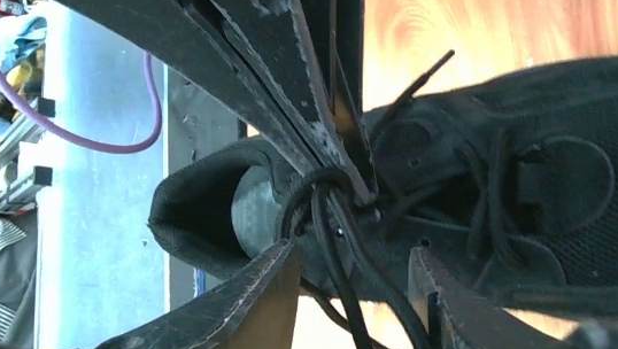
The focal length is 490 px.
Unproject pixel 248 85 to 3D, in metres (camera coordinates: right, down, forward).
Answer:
(-0.015, -0.022, 0.128)

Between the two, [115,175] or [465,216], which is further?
[115,175]

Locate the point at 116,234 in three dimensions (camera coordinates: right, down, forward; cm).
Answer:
(-21.5, 6.9, 58.6)

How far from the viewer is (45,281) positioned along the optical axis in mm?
782

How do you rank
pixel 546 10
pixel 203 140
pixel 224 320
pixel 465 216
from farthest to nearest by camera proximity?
pixel 203 140
pixel 546 10
pixel 465 216
pixel 224 320

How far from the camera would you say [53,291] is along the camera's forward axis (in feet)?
2.464

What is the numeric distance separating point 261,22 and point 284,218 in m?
0.079

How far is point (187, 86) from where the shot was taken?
486mm

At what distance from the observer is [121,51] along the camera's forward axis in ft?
2.090

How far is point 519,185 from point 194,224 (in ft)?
0.519

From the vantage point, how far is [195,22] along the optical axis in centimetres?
11.3

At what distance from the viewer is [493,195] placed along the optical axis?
14.3 cm

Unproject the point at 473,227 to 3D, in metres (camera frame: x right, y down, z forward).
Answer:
(0.050, 0.016, 0.144)

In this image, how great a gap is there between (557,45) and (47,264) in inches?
30.79

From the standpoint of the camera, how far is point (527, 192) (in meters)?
0.145

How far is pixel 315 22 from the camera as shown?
0.138m

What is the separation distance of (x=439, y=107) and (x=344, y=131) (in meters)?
0.054

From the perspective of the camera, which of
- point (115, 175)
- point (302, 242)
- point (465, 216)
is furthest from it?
point (115, 175)

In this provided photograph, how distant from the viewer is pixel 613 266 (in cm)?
12.8

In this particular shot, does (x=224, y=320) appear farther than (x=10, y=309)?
No

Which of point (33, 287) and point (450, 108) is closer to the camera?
point (450, 108)

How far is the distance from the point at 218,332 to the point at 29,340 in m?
0.916

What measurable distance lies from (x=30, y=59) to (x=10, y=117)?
0.138 m
